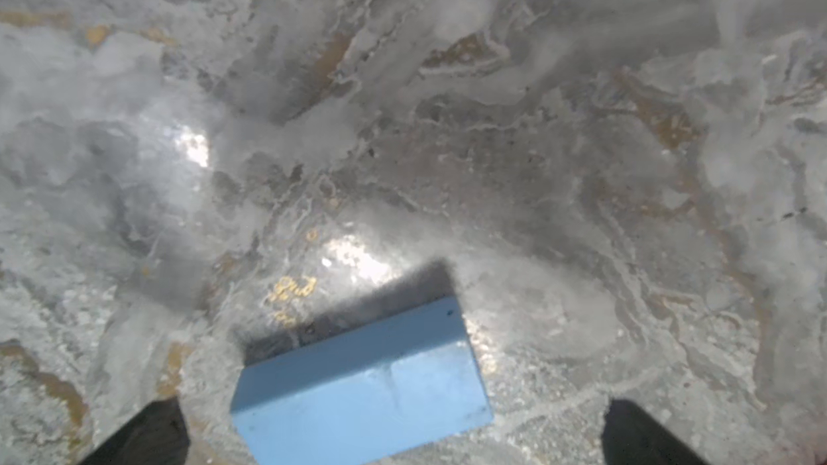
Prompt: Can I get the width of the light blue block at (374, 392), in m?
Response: Around 0.032 metres across.

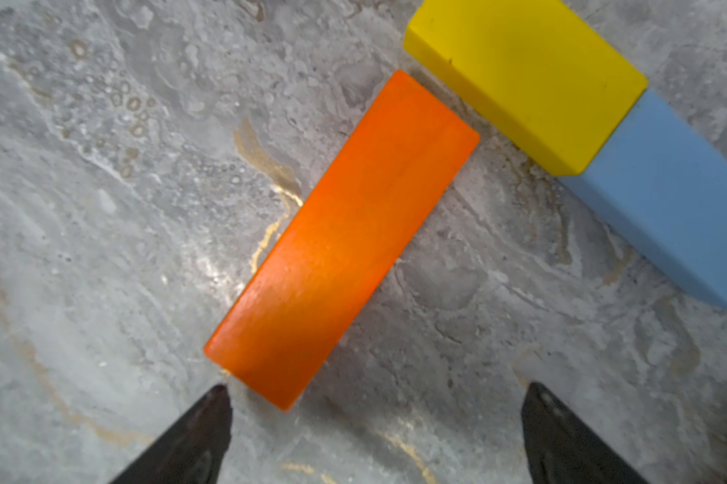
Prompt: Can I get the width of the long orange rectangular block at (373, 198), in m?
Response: Around 0.028 metres across.

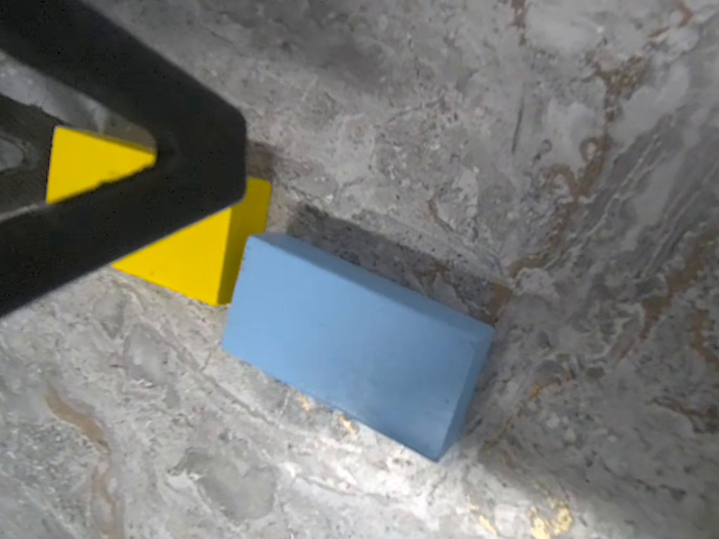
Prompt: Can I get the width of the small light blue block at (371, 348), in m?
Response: Around 0.029 metres across.

